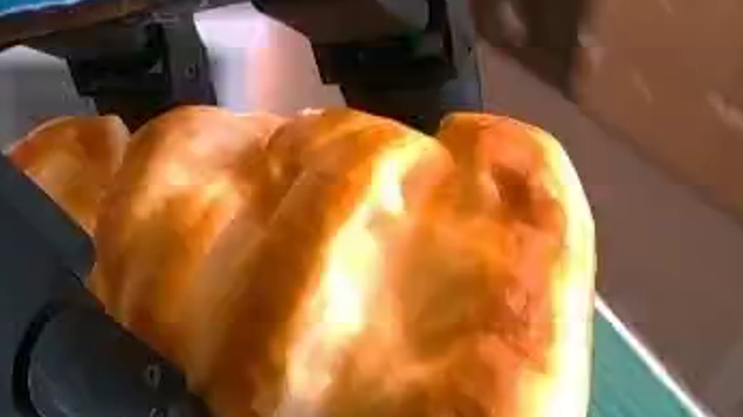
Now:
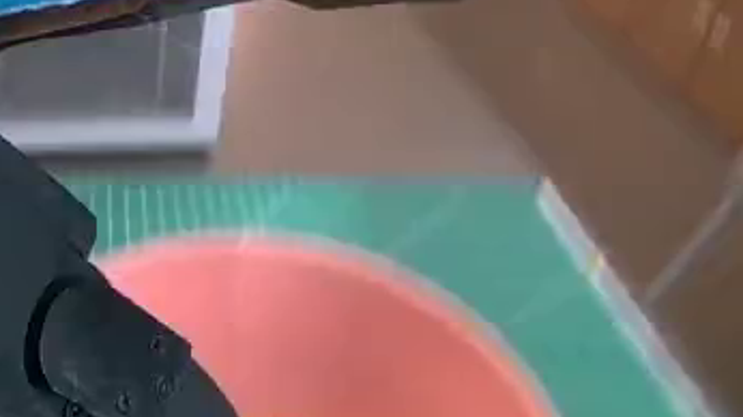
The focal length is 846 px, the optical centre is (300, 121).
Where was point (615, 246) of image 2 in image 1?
[665, 355]
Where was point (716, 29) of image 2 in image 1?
[730, 122]
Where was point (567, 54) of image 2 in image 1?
[588, 163]
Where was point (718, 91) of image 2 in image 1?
out of view
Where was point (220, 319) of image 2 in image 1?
out of view
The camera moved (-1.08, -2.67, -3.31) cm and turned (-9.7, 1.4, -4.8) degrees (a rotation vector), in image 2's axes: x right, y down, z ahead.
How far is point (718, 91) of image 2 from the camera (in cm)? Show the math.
Match in image 1: out of view, so can't triangulate
Estimated depth: about 209.9 cm
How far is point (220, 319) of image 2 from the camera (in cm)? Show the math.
Match in image 1: out of view, so can't triangulate
Estimated depth: about 34.1 cm
